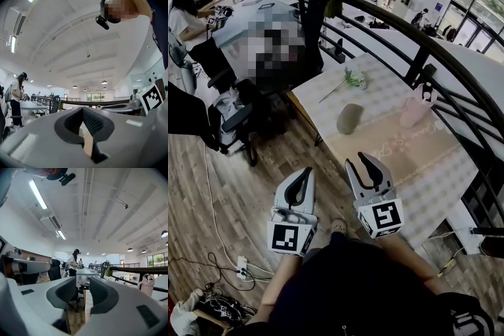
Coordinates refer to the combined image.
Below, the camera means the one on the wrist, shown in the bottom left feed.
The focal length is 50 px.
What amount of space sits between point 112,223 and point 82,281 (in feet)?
14.019

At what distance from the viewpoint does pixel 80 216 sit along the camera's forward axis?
7.419ft

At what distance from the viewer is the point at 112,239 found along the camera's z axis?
463.6 centimetres

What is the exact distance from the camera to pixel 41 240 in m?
2.842

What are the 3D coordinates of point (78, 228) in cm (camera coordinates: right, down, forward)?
(-35.8, -168.0, 332.8)

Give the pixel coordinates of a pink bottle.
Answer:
(146, 284)

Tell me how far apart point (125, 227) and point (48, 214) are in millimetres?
4763

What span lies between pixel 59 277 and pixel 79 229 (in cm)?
316.9

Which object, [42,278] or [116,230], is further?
[116,230]

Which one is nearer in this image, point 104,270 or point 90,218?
point 104,270

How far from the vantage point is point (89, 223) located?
2930 millimetres

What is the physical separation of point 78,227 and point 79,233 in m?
0.748

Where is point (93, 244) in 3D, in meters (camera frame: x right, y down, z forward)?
(0.955, -0.760, 4.790)

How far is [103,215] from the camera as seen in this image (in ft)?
7.612

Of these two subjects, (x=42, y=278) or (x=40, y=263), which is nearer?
(x=40, y=263)

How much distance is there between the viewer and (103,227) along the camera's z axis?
10.753 ft

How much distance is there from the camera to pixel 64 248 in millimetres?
4581

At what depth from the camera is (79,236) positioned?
169.19 inches
